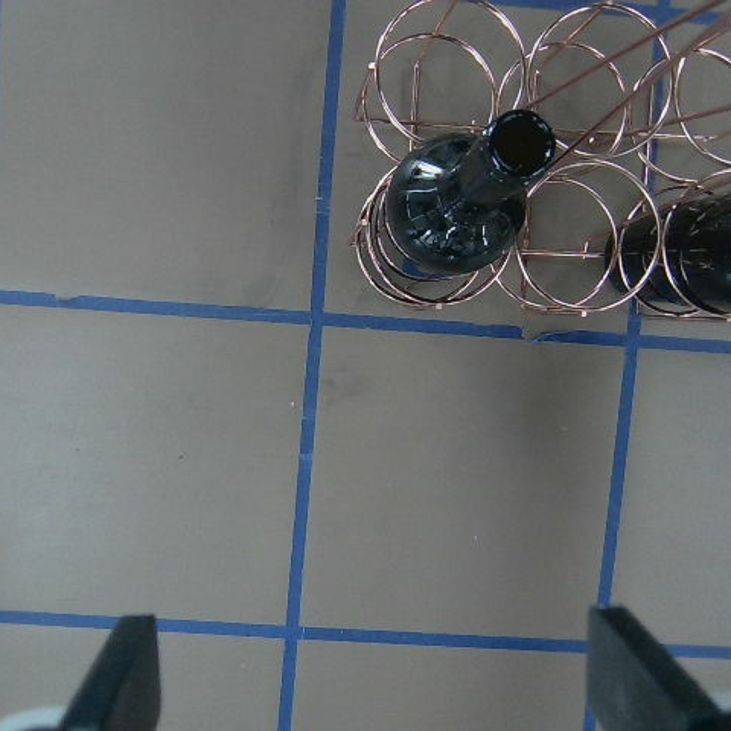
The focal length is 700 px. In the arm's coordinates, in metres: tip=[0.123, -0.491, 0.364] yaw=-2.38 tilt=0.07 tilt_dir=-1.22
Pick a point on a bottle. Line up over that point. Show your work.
Bottle: at (456, 194)
Where the gripper would land: (319, 431)
Gap right in the picture ≈ 0.059 m
Gap up in the picture ≈ 0.133 m
Picture right, in the arm's axes = (cos(yaw), sin(yaw)) = (cos(-2.38), sin(-2.38)) = (-0.724, -0.690)
Picture up, in the arm's axes = (-sin(yaw), cos(yaw)) = (0.690, -0.724)
Move = gap right × picture right + gap up × picture up = 0.059 × (-0.724, -0.690) + 0.133 × (0.690, -0.724) = (0.049, -0.137) m
New position = tip + move = (0.123, -0.491) + (0.049, -0.137) = (0.172, -0.628) m
Length of the move = √(0.049² + (-0.137)²) = 0.145 m
Already lined up (within 0.02 m)? 0.145 ≥ 0.02, so no
